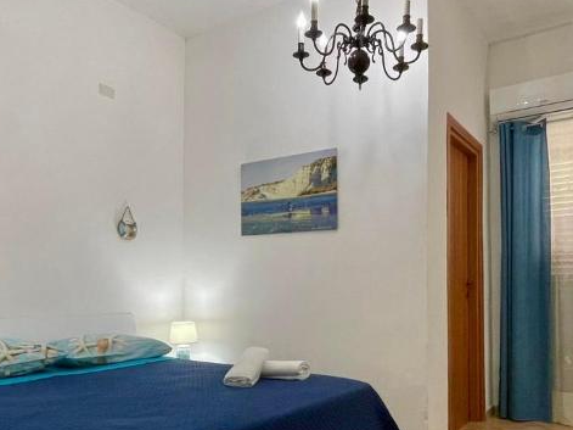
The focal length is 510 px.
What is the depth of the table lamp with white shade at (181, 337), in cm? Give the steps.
Edge pixels: (183, 320), (183, 358)
Physical size ≈ 30.4 cm
Size in the image = 358 − 320 = 38 px
Depth = focal length × physical size / size in the image = 510 × 30.4 / 38 = 408.0 cm
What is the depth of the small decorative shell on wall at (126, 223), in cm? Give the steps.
Edge pixels: (126, 205), (126, 241)
Physical size ≈ 27.6 cm
Size in the image = 241 − 205 = 36 px
Depth = focal length × physical size / size in the image = 510 × 27.6 / 36 = 391.0 cm
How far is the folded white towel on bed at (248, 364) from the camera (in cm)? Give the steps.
Edge pixels: (263, 347), (234, 387)
Physical size ≈ 23.5 cm
Size in the image = √((263 − 234)² + (387 − 347)²) = 49 px
Depth = focal length × physical size / size in the image = 510 × 23.5 / 49 = 244.6 cm
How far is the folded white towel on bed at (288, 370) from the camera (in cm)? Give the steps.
Edge pixels: (261, 370), (310, 371)
Physical size ≈ 24.0 cm
Size in the image = √((310 − 261)² + (371 − 370)²) = 49 px
Depth = focal length × physical size / size in the image = 510 × 24.0 / 49 = 249.8 cm
